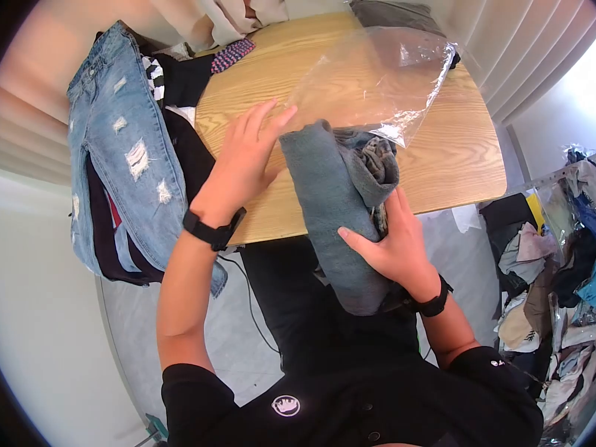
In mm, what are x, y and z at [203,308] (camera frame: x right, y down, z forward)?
(-142, 126, 305)

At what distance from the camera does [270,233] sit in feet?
1.322

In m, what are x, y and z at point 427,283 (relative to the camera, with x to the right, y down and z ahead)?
(0.169, 0.081, 0.261)

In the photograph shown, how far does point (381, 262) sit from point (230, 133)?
0.867ft

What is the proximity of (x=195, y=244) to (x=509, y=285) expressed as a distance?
128.2 centimetres

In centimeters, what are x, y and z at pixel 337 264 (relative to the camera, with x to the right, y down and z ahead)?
(5.4, 5.6, 31.0)

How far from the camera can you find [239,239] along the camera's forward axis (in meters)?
0.413

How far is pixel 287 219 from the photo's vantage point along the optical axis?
39.7 centimetres

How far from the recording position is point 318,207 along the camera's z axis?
271mm

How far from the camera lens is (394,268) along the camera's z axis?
0.263m

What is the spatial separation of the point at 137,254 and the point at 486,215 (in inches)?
55.54

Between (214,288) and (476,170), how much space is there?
2.128 feet

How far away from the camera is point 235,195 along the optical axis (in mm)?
270

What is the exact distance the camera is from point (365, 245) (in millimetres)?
272

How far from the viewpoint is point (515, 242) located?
2.372ft

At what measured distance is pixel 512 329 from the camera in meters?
0.641

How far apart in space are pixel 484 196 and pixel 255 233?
44.8 centimetres
